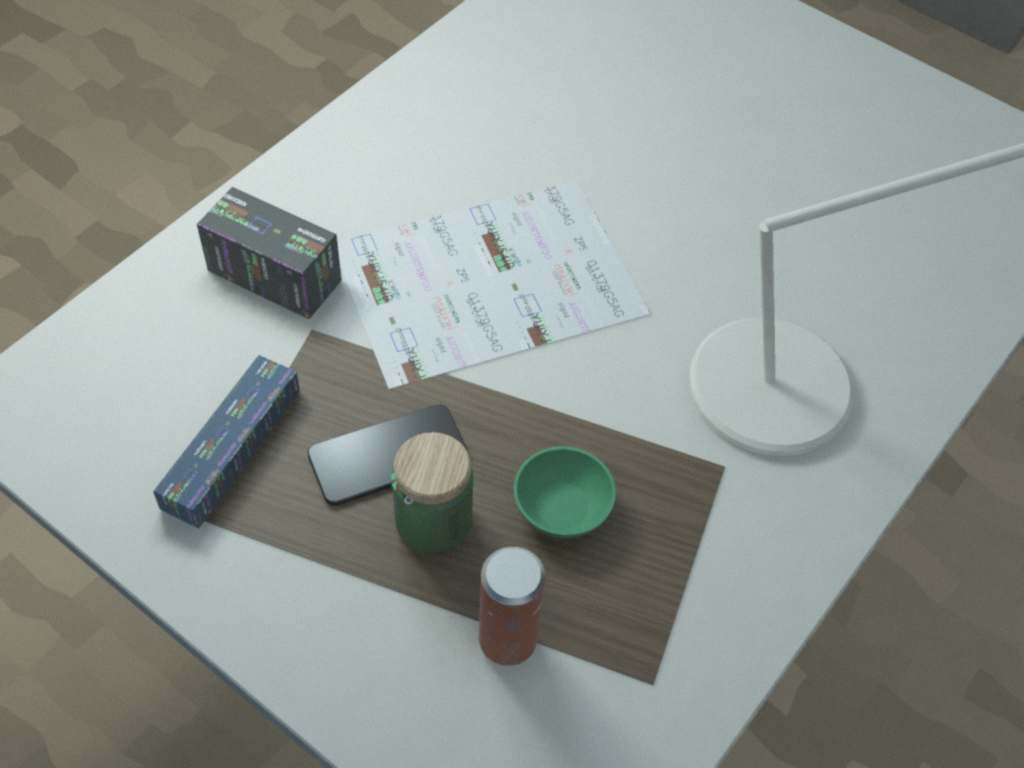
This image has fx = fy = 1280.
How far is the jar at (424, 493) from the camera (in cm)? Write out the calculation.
True size: about 7.1 cm
Edge pixels: (393, 493), (472, 493)
Apparent size = 472 - 393 = 79 px
Depth = focal length * true size / apparent size = 1280 * 7.1 / 79 = 115.0 cm
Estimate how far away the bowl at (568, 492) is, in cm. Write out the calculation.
True size: about 9.7 cm
Edge pixels: (514, 492), (615, 492)
Apparent size = 615 - 514 = 101 px
Depth = focal length * true size / apparent size = 1280 * 9.7 / 101 = 122.9 cm
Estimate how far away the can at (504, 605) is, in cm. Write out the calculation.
True size: about 5.1 cm
Edge pixels: (480, 604), (541, 608)
Apparent size = sqrt((541 - 480)^2 + (608 - 604)^2) = 61 px
Depth = focal length * true size / apparent size = 1280 * 5.1 / 61 = 107.0 cm
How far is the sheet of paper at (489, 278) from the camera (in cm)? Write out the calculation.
True size: about 29.5 cm
Edge pixels: (360, 315), (611, 244)
Apparent size = sqrt((611 - 360)^2 + (315 - 244)^2) = 261 px
Depth = focal length * true size / apparent size = 1280 * 29.5 / 261 = 144.7 cm
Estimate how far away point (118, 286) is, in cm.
138.5
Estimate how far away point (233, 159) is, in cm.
233.6
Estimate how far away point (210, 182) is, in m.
2.301
